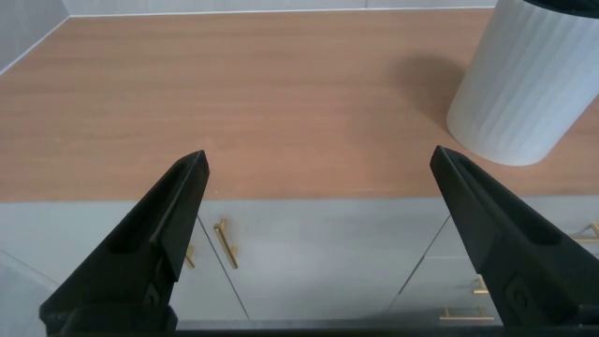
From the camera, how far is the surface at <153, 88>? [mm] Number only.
604

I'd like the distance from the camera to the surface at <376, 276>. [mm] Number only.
664

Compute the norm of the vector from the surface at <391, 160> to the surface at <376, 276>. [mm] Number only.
320

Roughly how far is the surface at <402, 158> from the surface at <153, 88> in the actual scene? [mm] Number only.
488

